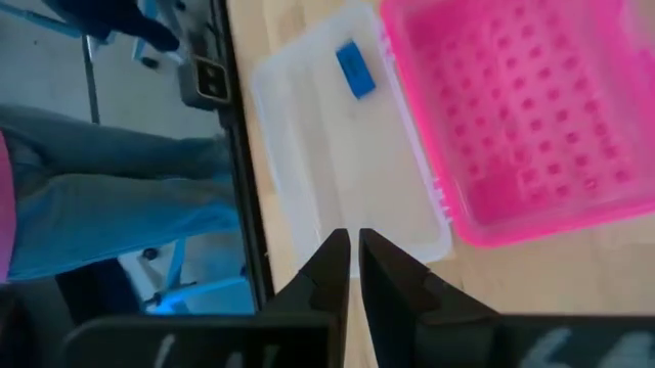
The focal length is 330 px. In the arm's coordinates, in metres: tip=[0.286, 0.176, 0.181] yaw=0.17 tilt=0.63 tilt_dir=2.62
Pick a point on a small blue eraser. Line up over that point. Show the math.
Small blue eraser: at (349, 55)
Going straight down, the gripper lands at: (447, 210)
Offset right in the image ≈ -0.084 m
Offset up in the image ≈ 0.139 m
Image right, in the arm's axes = (cos(yaw), sin(yaw)) = (cos(0.17), sin(0.17)) = (0.986, 0.169)
Image up, in the arm's axes = (-sin(yaw), cos(yaw)) = (-0.169, 0.986)
Move = offset right × image right + offset up × image up = -0.084 × (0.986, 0.169) + 0.139 × (-0.169, 0.986) = (-0.106, 0.123) m
New position = tip + move = (0.286, 0.176) + (-0.106, 0.123) = (0.180, 0.299) m
Distance to move = √((-0.106)² + 0.123²) = 0.162 m
Already lined up (within 0.02 m)? 0.162 ≥ 0.02, so no
